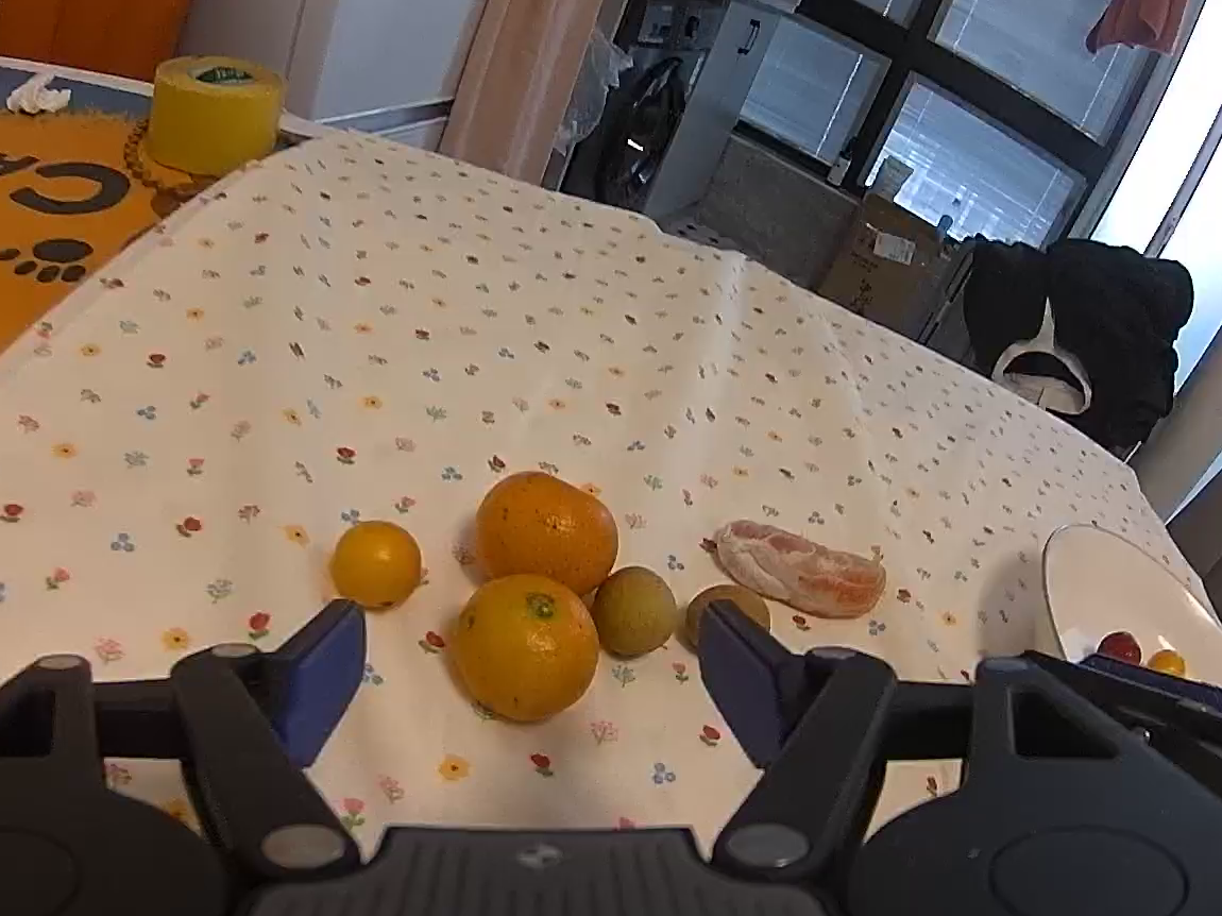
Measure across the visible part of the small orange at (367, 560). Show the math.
Real span ≈ 2.7 cm
Edge pixels: (336, 545), (420, 585)
Span in the image = sqrt((420 - 336)^2 + (585 - 545)^2) = 93 px
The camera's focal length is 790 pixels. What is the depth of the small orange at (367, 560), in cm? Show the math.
Distance from the camera = focal length * real span / span in the image = 790 * 2.7 / 93 = 22.9 cm
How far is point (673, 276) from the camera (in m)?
0.474
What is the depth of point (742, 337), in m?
0.451
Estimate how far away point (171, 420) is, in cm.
24.9
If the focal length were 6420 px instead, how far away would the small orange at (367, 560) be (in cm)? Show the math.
Distance from the camera = focal length * real span / span in the image = 6420 * 2.7 / 93 = 186.4 cm
